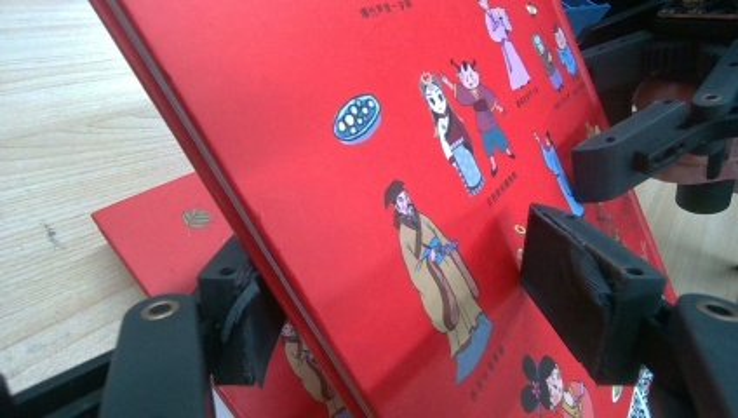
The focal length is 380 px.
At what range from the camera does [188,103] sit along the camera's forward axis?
0.05 m

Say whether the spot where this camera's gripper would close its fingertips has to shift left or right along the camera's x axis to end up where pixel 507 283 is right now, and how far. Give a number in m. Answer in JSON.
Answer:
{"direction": "right", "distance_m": 0.025}

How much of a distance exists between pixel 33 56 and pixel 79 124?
67mm

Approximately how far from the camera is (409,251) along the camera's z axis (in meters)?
0.07

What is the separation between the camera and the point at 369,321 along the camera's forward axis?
6.7 centimetres

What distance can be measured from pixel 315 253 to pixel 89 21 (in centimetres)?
31.3

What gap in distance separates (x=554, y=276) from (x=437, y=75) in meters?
0.05

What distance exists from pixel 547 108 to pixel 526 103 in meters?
0.02

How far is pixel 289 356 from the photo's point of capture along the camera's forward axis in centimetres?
13.6

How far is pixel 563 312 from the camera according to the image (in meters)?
0.08

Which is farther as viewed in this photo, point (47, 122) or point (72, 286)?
point (47, 122)

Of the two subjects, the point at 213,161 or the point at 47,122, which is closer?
the point at 213,161

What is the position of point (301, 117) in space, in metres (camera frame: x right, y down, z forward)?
(-0.012, -0.016, 0.064)

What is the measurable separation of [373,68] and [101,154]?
18.9 centimetres

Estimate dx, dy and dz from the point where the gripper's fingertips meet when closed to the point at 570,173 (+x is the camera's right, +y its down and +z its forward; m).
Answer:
(0.068, -0.021, 0.033)

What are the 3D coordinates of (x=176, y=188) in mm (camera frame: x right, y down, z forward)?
(-88, -9, 172)

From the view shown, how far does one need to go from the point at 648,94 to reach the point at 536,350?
158mm

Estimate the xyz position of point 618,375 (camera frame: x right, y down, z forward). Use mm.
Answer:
(44, 29, 66)

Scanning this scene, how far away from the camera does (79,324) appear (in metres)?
0.15

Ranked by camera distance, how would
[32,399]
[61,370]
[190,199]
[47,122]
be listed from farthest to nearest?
1. [47,122]
2. [190,199]
3. [61,370]
4. [32,399]

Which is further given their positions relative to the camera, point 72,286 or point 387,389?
point 72,286

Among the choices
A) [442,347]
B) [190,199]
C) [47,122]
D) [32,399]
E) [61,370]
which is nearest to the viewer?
[32,399]

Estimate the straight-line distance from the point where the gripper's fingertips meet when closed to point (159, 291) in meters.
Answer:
0.10

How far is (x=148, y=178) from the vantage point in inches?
7.87

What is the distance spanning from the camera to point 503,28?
123 millimetres

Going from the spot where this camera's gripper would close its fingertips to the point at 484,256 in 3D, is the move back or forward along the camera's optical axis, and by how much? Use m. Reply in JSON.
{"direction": "back", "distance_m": 0.023}

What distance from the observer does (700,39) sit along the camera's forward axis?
0.530 feet
